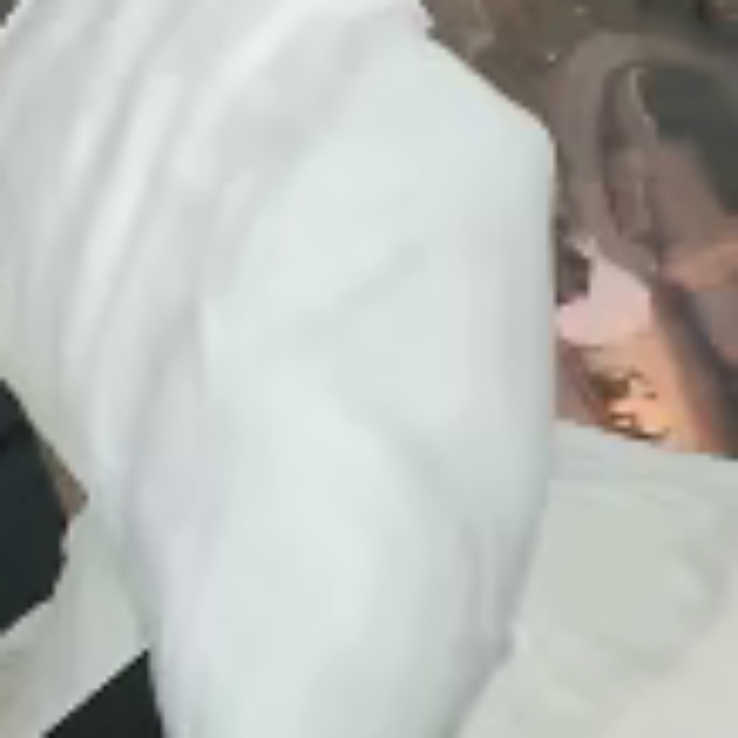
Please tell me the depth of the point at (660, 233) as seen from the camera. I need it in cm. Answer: Around 60.9 centimetres.
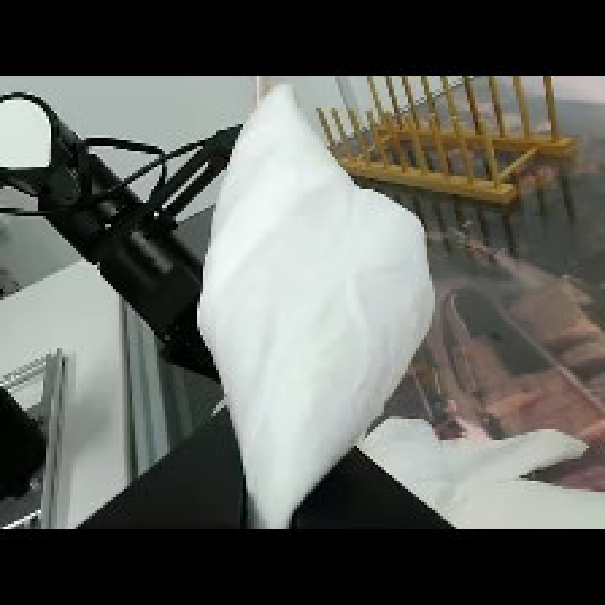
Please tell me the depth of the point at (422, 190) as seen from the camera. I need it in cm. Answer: Around 87.4 centimetres.
